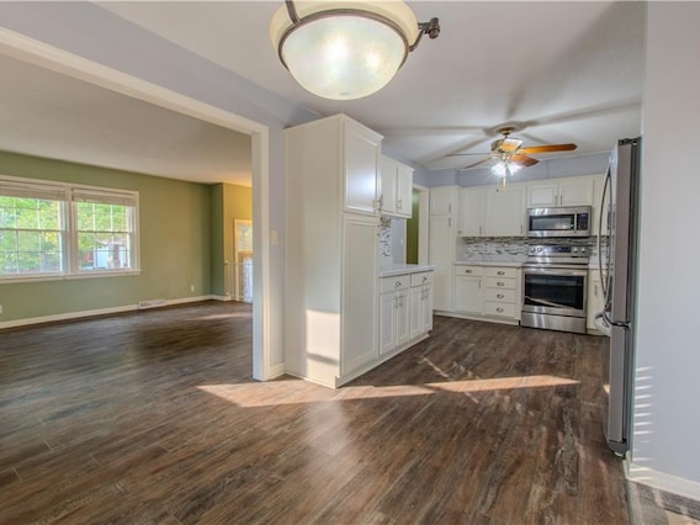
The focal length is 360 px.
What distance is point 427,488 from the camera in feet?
5.79

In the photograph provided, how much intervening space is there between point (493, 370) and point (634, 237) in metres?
1.88

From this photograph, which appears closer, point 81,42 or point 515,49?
point 81,42

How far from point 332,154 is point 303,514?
237cm

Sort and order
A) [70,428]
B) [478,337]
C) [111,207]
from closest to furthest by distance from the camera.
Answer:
[70,428] → [478,337] → [111,207]

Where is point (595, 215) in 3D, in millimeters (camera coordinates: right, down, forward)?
(3283, -638, 4942)

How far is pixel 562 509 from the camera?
1.65 meters

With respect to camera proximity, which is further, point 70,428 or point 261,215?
point 261,215

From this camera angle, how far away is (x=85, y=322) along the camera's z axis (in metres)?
5.21

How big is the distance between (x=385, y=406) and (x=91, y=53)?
2857 millimetres

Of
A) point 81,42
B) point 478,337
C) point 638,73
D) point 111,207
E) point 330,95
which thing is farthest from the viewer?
point 111,207

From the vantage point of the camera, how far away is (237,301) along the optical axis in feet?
23.9

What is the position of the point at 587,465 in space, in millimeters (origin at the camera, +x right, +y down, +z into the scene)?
(1276, 1093, 1989)

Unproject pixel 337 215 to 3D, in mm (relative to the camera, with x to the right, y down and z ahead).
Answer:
(-109, -382, 2871)

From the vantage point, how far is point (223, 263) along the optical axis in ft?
24.3

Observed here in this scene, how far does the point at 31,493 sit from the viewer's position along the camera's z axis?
5.39ft

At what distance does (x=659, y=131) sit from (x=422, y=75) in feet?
5.27

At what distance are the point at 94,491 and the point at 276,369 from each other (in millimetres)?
1600

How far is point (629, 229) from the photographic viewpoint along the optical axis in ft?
6.39

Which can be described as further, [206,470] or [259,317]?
[259,317]

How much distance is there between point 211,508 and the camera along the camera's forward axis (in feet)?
5.21

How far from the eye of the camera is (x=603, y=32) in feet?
7.45

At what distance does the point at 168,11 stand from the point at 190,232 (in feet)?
18.9
